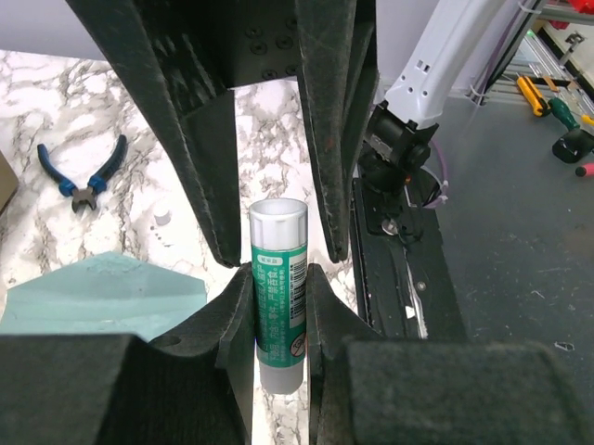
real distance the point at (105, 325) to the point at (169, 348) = 0.402 m
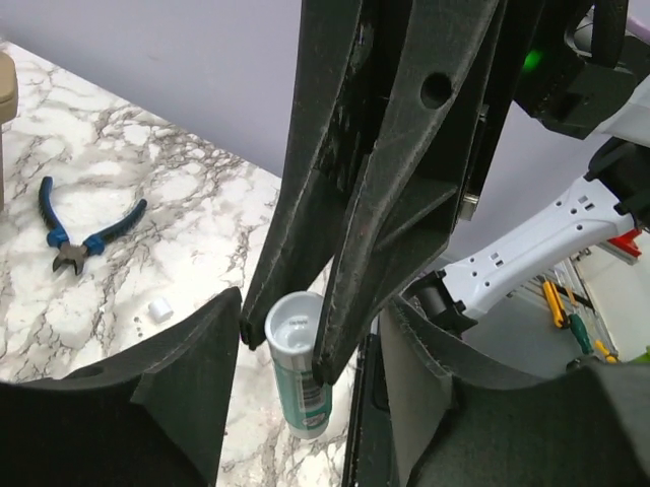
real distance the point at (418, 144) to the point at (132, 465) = 0.093 m
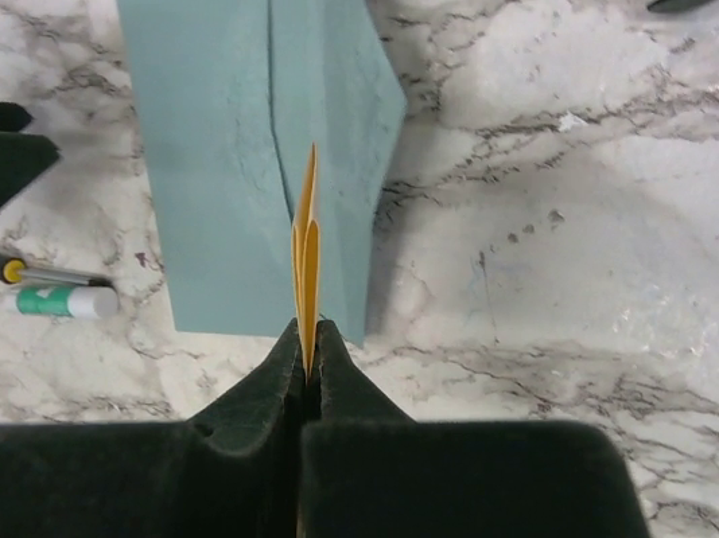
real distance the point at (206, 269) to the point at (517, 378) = 0.170 m
